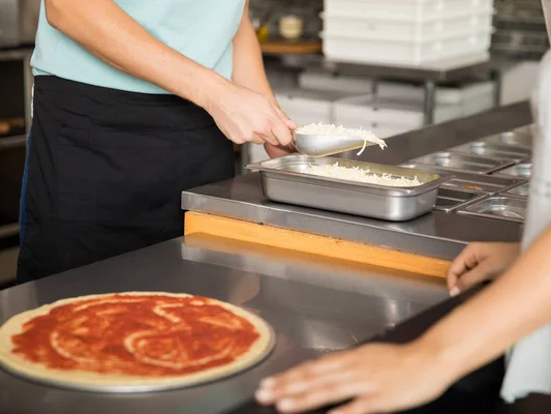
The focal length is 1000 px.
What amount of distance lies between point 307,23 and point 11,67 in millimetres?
1560

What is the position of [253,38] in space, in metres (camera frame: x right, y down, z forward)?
(-0.05, -0.42, 2.53)

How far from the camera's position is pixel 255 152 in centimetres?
443

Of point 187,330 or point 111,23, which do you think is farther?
point 111,23

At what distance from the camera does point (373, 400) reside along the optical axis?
45.5 inches

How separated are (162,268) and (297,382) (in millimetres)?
616

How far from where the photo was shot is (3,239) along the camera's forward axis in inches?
164

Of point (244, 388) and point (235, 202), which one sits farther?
point (235, 202)

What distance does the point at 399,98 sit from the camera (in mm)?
4347

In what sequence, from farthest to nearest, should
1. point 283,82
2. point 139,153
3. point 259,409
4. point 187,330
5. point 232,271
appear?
point 283,82 > point 139,153 > point 232,271 > point 187,330 > point 259,409

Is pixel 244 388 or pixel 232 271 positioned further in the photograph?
pixel 232 271

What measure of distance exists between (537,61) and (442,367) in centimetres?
353

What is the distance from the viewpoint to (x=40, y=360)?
130 centimetres

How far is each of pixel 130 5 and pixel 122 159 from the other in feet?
1.12

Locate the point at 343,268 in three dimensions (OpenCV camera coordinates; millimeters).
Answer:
(121, 109, 1772)

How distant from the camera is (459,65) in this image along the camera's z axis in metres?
4.12

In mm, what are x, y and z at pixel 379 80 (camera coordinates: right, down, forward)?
(465, -564, 4456)

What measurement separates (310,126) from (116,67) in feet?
1.40

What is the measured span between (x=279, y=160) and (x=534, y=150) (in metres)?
0.76

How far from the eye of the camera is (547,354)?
1.38 m

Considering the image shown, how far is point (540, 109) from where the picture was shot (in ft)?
4.28

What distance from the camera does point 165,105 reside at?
2257mm

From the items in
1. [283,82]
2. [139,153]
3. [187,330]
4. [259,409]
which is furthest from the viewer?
[283,82]
